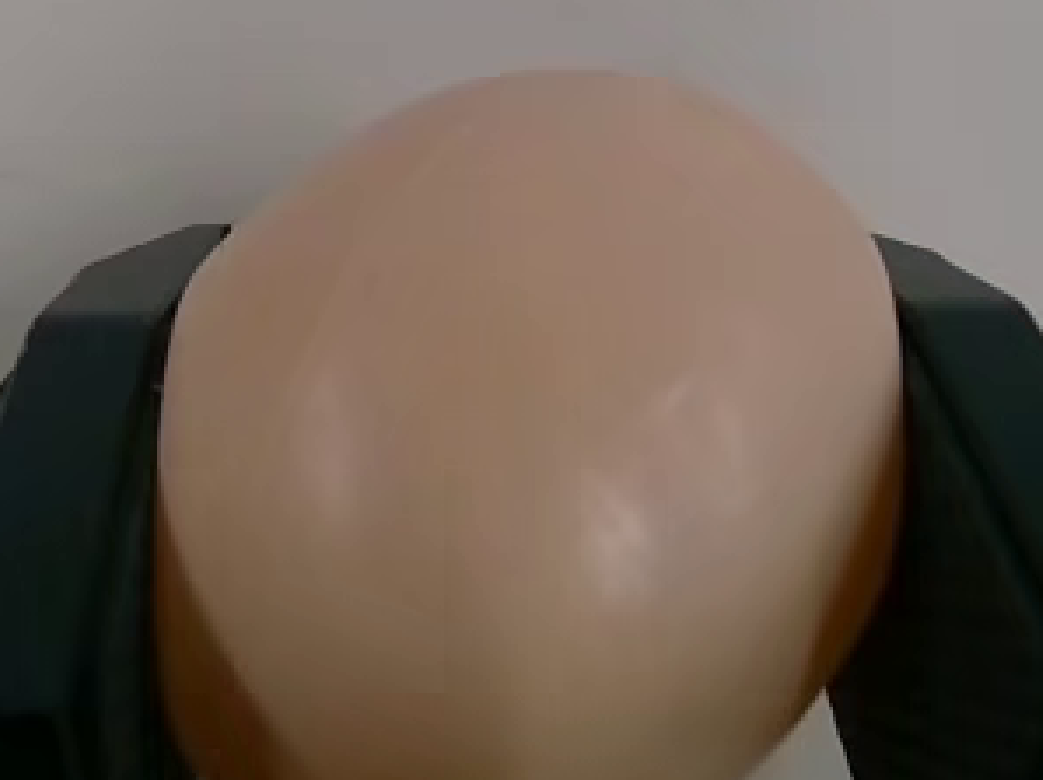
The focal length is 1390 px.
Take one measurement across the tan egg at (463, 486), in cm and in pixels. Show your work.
Real size ≈ 3.7 cm
Opposite edges: (162, 486), (897, 486)
Size in the image = 897 - 162 = 735 px
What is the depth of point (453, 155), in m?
0.07
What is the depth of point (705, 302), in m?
0.07
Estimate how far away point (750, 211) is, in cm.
7.3
